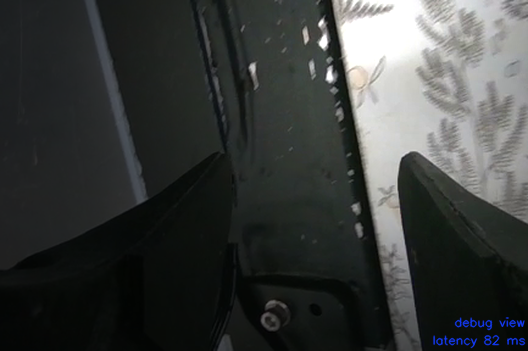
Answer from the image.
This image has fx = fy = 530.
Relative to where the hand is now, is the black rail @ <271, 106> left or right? left
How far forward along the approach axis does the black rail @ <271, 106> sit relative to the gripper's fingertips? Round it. approximately 0.06 m
